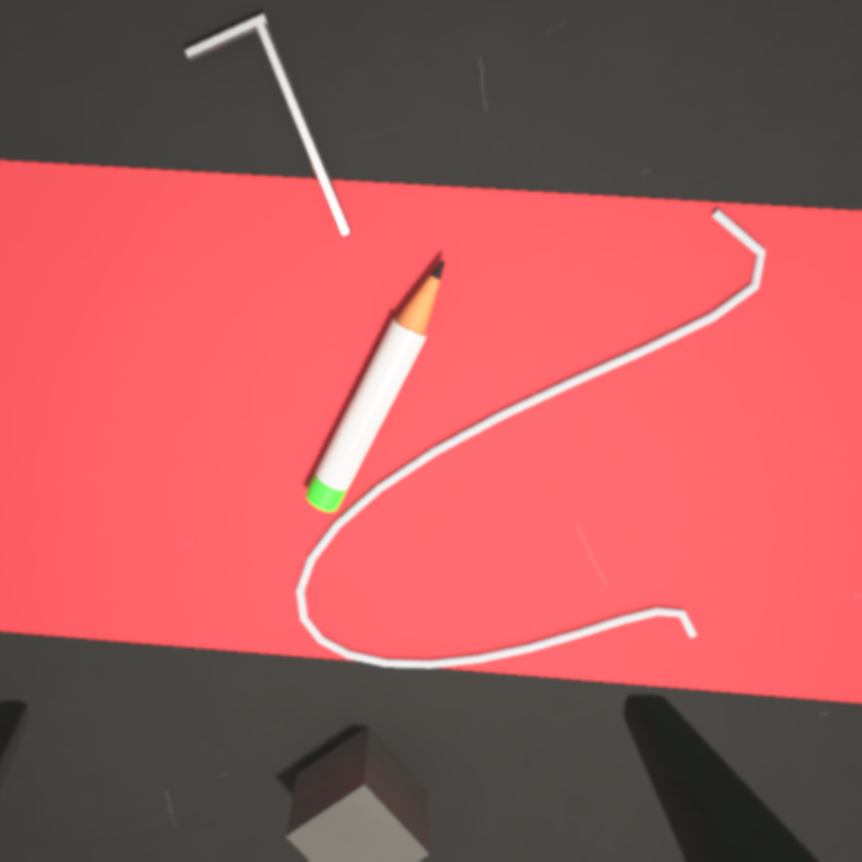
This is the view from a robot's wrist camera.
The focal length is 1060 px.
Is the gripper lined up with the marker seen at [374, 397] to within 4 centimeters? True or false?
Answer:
false
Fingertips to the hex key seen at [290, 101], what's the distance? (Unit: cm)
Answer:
Around 30.8 centimeters, I'd say.
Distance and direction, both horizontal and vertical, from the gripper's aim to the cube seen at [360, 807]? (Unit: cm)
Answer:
The offset is 1.6 centimeters right and 22.1 centimeters down.
